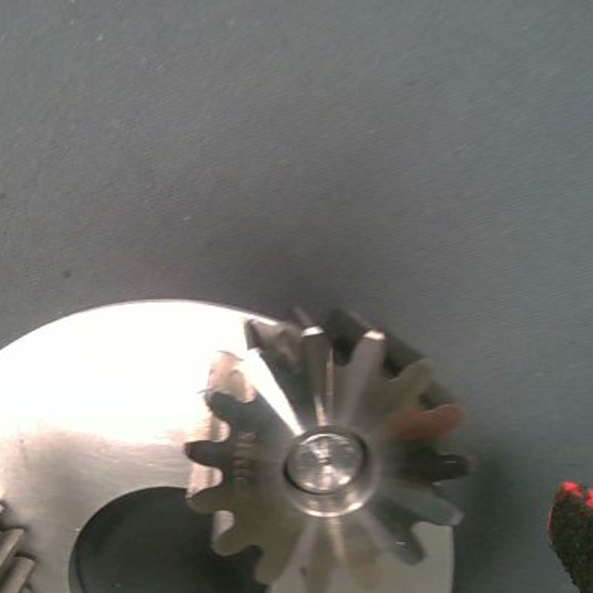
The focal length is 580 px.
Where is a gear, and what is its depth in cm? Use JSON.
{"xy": [328, 460], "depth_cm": 9.9}
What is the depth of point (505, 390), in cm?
13.6
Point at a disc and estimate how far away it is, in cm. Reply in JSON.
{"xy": [75, 420], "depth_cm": 13.2}
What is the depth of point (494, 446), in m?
0.14
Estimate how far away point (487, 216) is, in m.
0.13
